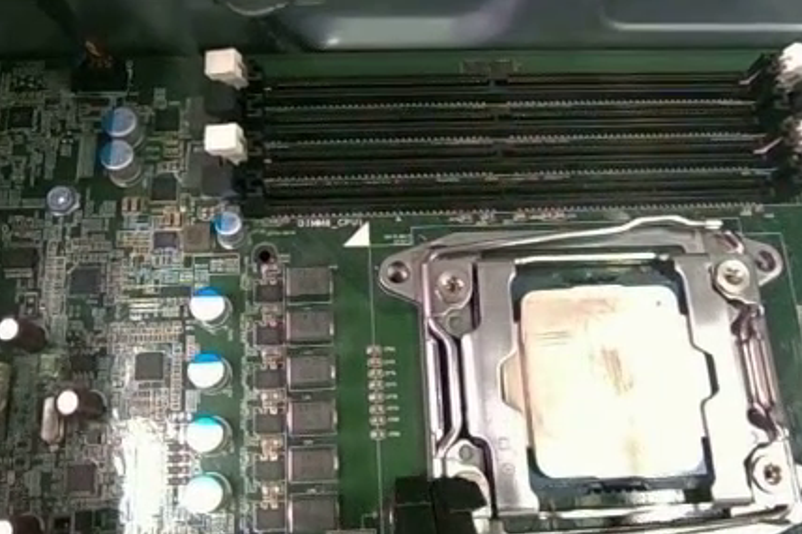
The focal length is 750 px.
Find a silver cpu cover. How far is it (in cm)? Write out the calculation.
Pixel: (604, 379)
Edges: (429, 401), (775, 374)
Size in pixels = √((775 − 429)² + (401 − 374)²) = 347 px
Physical size ≈ 8.2 cm
Distance from the camera = focal length × physical size ÷ size in pixels = 750 × 8.2 ÷ 347 = 17.7 cm
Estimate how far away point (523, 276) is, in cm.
18.2
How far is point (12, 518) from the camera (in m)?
0.152
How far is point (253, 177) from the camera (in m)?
0.174
